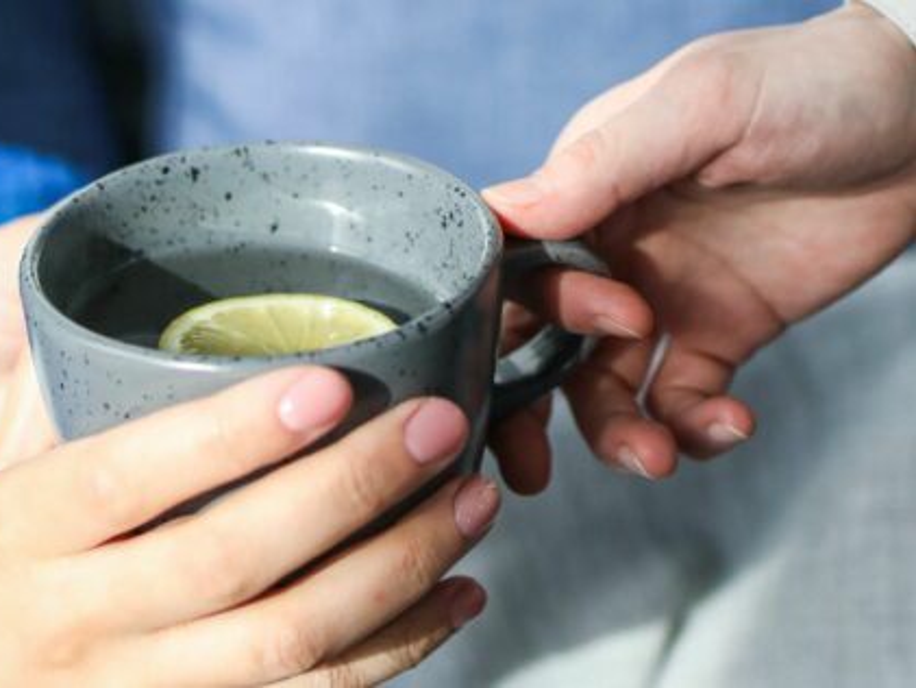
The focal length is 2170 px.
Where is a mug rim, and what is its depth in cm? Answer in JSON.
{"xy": [288, 358], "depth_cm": 39.3}
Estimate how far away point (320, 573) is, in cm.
43.3
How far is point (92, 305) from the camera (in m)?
0.461
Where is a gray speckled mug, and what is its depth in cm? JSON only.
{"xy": [286, 260], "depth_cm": 48.0}
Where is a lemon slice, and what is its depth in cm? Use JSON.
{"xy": [273, 325], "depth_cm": 44.8}
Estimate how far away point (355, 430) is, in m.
0.408
